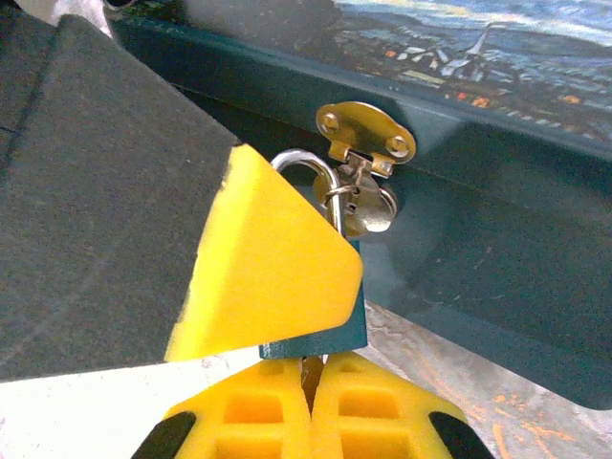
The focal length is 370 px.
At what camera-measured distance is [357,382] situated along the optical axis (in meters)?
0.074

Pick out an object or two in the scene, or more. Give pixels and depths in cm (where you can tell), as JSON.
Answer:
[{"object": "key", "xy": [311, 367], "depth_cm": 8.1}, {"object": "brass hasp", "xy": [365, 135], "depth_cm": 8.4}, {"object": "small blue padlock", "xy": [329, 336], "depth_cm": 8.1}, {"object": "painted box", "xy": [498, 200]}]

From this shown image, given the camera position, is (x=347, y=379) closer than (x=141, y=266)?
No

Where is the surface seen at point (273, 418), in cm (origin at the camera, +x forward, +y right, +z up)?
(7.1, -0.7, -3.6)

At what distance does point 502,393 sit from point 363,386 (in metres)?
0.123

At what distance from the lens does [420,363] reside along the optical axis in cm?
17.1

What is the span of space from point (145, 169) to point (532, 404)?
0.180 meters

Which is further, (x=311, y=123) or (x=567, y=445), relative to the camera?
(x=567, y=445)

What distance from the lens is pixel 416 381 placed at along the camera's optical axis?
6.68 inches

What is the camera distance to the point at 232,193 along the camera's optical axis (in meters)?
0.057

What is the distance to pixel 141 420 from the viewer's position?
188 millimetres

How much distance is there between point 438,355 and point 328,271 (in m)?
0.124

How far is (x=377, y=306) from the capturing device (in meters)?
0.181

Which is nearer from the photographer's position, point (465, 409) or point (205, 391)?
point (205, 391)

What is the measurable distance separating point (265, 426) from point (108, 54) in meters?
0.058

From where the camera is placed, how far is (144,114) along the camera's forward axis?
0.050 meters

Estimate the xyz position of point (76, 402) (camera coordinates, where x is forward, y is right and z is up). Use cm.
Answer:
(19.7, -12.3, -9.2)

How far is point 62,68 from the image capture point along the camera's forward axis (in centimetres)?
4.3
